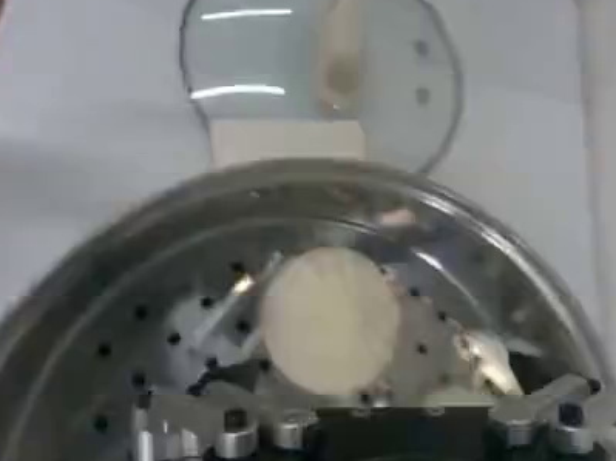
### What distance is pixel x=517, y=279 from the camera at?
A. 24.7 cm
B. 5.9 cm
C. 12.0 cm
A

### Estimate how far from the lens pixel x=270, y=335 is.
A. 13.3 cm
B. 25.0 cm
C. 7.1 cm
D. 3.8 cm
B

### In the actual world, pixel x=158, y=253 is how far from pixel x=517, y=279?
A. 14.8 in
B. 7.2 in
B

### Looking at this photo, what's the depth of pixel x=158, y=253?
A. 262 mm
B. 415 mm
A

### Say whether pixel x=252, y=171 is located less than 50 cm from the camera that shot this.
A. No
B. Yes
B

